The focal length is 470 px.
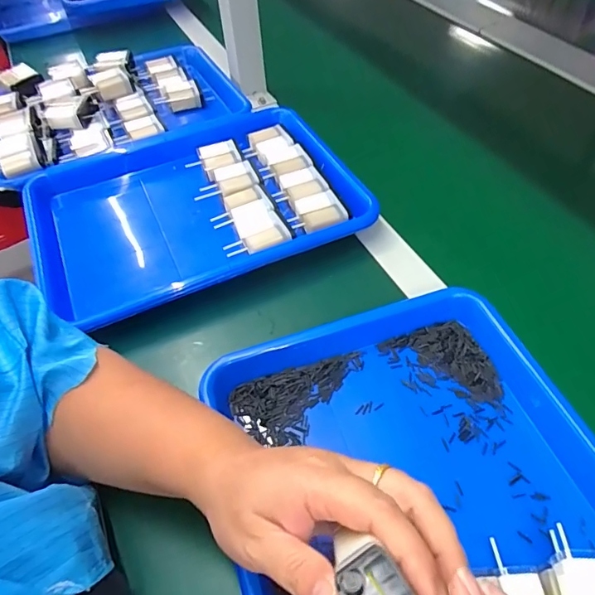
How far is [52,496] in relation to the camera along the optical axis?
25.4 centimetres

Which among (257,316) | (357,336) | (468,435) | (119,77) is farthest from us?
(119,77)

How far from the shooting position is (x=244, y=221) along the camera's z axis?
19.04 inches

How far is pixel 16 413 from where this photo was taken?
274 mm

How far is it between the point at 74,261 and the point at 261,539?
370 millimetres

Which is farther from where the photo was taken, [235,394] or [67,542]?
[235,394]

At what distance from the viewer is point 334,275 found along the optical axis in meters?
0.470

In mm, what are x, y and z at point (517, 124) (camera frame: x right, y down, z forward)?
(1092, -858, 2350)

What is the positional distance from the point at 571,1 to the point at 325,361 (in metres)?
1.310

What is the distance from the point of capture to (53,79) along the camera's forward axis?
66.4 centimetres

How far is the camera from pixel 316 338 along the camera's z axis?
39.0cm

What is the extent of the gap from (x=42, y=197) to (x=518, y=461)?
551 millimetres

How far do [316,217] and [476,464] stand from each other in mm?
268

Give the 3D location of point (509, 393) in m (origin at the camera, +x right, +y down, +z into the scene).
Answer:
(0.166, 0.075, 0.372)

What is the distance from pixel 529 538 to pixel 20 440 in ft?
1.052

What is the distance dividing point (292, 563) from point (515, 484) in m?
0.202

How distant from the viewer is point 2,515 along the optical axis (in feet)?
0.726

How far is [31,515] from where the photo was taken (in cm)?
23.4

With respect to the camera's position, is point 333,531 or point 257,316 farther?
point 257,316

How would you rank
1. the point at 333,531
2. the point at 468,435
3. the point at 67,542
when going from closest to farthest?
the point at 333,531
the point at 67,542
the point at 468,435

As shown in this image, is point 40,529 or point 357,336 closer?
point 40,529

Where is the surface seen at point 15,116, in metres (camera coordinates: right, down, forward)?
(-0.356, -0.228, 0.597)

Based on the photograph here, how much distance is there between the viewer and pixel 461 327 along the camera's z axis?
408mm
